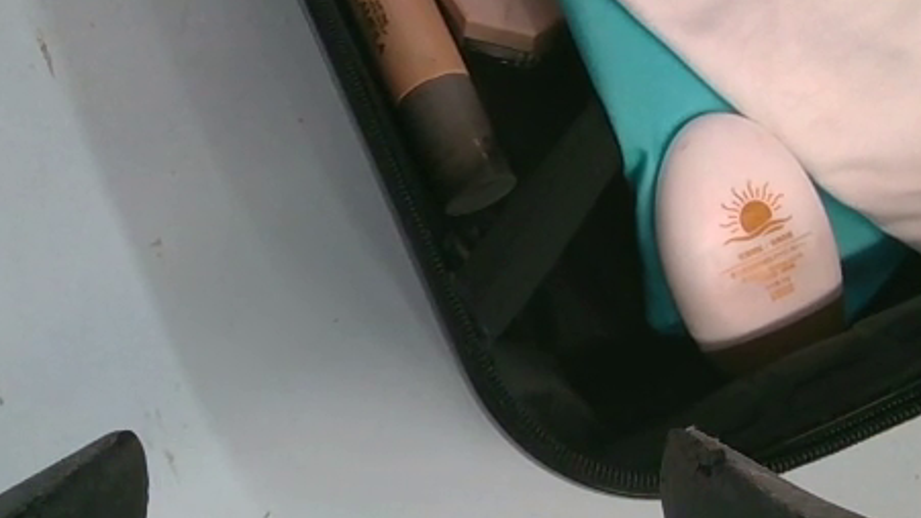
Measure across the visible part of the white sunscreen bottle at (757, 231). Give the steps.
Physical size ≈ 5.7 cm
Endpoints: (664, 263), (823, 210)
Size in pixels = √((823 - 664)² + (263 - 210)²) = 168 px
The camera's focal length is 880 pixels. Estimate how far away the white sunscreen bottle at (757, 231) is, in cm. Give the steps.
Distance from the camera = focal length × physical size / size in pixels = 880 × 5.7 / 168 = 29.9 cm
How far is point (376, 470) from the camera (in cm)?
33.3
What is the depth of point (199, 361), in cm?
34.3
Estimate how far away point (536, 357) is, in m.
0.30
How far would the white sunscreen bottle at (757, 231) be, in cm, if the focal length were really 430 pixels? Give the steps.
Distance from the camera = focal length × physical size / size in pixels = 430 × 5.7 / 168 = 14.6 cm
